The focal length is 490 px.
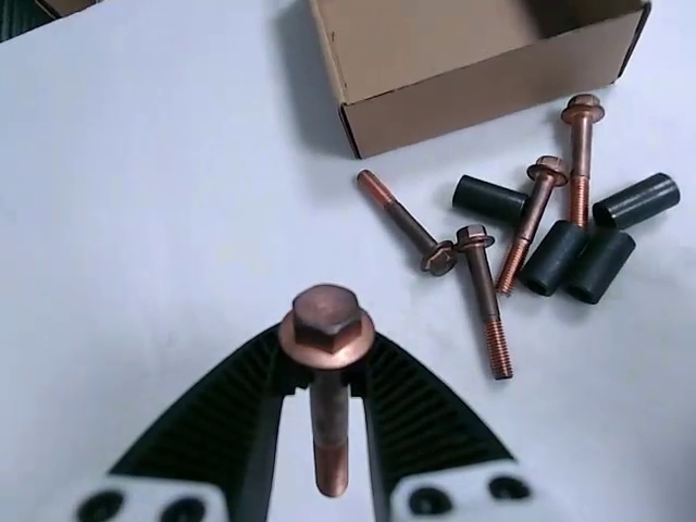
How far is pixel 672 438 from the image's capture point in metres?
0.21

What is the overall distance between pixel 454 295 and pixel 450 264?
0.053 ft

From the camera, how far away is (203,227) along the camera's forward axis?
292mm

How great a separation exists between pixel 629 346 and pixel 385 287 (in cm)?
11.5

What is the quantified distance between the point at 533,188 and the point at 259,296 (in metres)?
0.16

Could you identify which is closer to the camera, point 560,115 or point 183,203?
point 560,115

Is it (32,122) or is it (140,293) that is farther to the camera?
(32,122)

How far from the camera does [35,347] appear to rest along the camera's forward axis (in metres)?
0.29

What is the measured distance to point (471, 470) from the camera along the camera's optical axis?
0.260 ft

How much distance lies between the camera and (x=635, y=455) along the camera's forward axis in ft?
0.68

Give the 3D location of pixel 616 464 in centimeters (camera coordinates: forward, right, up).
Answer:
(20.7, 11.3, -8.6)

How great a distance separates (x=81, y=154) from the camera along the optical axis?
1.098ft

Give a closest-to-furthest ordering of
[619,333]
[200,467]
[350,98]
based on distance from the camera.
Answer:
[200,467]
[619,333]
[350,98]

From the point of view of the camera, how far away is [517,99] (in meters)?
0.27

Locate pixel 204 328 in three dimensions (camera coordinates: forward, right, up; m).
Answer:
(0.268, -0.078, -0.037)

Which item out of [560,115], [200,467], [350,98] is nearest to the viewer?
[200,467]

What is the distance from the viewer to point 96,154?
13.06 inches

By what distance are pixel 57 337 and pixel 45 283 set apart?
38mm

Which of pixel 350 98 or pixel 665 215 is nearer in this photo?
pixel 665 215

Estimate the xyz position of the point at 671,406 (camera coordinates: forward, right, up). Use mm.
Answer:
(211, 138, -62)

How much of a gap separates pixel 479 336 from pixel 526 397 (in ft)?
0.11

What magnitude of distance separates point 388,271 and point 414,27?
16.3cm

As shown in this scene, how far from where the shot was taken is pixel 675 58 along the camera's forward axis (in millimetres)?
270
